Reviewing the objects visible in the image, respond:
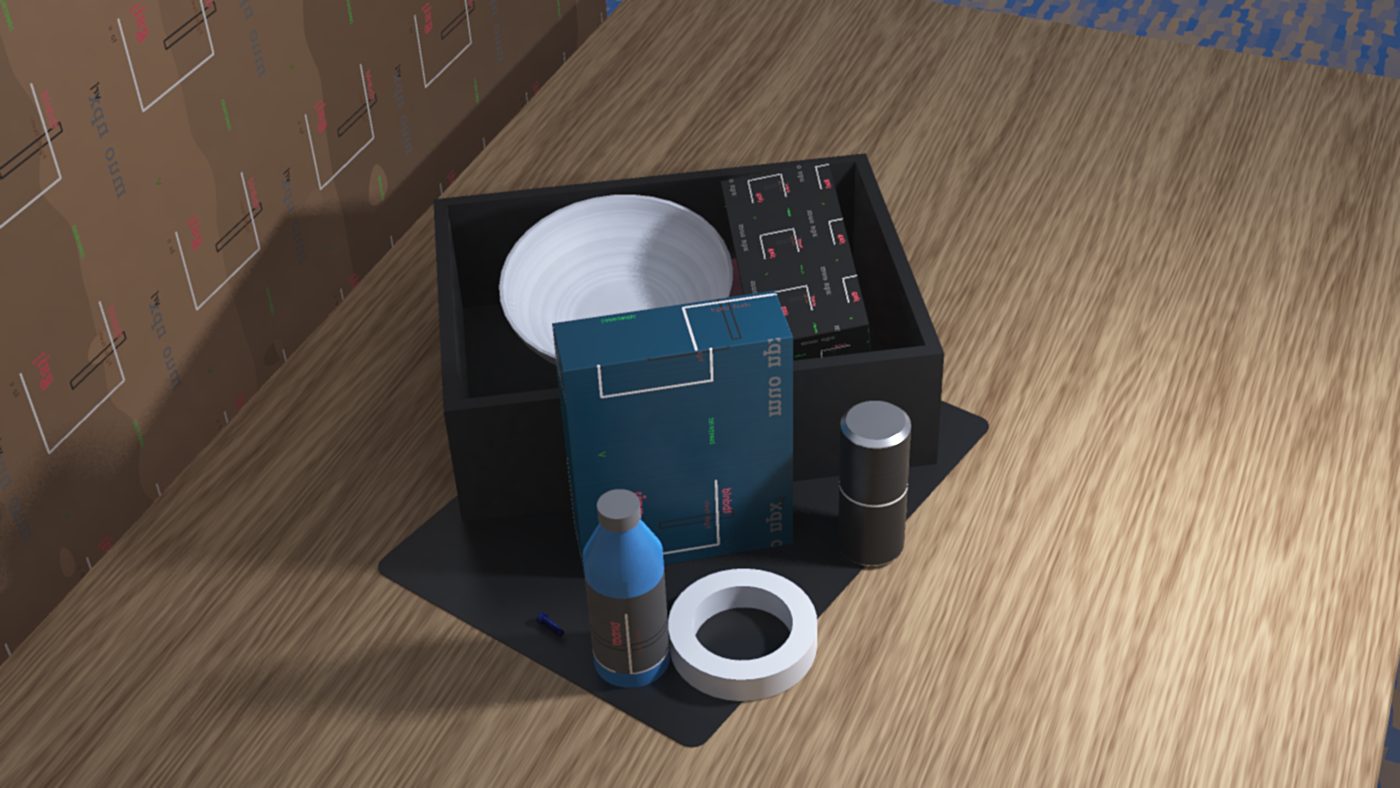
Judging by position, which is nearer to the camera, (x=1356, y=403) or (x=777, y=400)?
(x=777, y=400)

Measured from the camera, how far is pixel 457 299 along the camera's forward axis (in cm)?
160.4

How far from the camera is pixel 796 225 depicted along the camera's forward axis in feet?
4.908

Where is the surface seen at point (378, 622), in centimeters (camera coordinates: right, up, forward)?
(-25.0, -17.8, 139.8)

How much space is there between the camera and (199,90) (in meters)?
1.589

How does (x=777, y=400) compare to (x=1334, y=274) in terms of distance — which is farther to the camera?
(x=1334, y=274)

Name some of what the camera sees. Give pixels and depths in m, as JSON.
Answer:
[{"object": "bottle", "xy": [626, 594], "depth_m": 1.272}]

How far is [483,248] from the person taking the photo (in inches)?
65.21

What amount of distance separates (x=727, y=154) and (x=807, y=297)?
0.471 m

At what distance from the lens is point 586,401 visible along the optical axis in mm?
1309

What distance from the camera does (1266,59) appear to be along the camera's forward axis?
6.574 ft

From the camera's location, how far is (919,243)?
175.8 centimetres

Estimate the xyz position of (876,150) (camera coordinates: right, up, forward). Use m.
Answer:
(0.186, 0.256, 1.889)

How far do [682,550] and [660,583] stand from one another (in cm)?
13.8

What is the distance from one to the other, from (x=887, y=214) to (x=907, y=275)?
92mm

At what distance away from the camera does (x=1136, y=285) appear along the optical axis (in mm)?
1694

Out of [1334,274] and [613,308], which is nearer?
[613,308]

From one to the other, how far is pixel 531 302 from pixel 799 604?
14.54 inches
